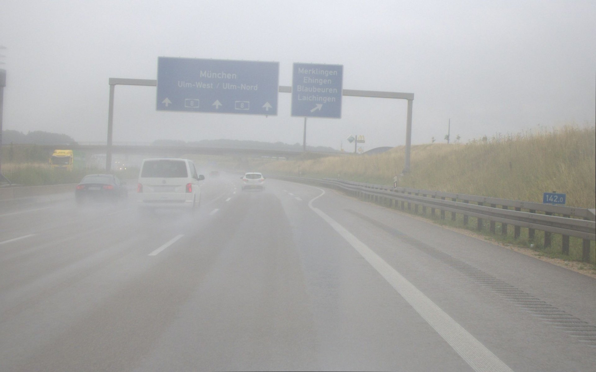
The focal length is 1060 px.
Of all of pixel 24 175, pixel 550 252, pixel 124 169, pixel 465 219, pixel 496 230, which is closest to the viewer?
pixel 550 252

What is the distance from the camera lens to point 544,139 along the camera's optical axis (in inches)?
987

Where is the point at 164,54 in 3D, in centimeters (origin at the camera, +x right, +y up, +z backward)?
(-977, 952, -7939)

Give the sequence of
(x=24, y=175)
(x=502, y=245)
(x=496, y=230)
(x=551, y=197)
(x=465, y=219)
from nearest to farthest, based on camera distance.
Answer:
1. (x=502, y=245)
2. (x=551, y=197)
3. (x=496, y=230)
4. (x=465, y=219)
5. (x=24, y=175)

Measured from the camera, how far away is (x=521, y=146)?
82.5ft

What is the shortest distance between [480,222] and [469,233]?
3501 mm

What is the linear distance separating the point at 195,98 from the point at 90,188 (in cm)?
3790

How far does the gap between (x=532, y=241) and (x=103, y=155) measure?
59578 millimetres

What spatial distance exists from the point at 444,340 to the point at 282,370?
6.88ft

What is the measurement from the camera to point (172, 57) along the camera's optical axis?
79.5 m

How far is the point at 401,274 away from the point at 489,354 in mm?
6806

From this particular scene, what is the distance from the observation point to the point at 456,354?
29.7 feet

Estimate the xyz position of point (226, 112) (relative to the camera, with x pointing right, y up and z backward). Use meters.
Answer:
(-5.20, 5.19, -79.79)

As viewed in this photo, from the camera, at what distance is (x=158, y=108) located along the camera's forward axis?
79614mm

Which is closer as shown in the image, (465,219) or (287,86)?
(465,219)

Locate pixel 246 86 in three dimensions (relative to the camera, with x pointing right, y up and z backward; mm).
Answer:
(-3684, 7200, -79967)

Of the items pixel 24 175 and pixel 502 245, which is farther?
pixel 24 175

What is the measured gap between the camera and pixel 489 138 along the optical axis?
25319 mm

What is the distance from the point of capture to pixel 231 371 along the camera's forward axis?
8.13 m

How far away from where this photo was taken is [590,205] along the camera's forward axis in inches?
1194

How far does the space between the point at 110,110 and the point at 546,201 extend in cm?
5802

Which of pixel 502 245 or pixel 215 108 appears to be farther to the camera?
pixel 215 108

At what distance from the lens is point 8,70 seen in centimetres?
4468
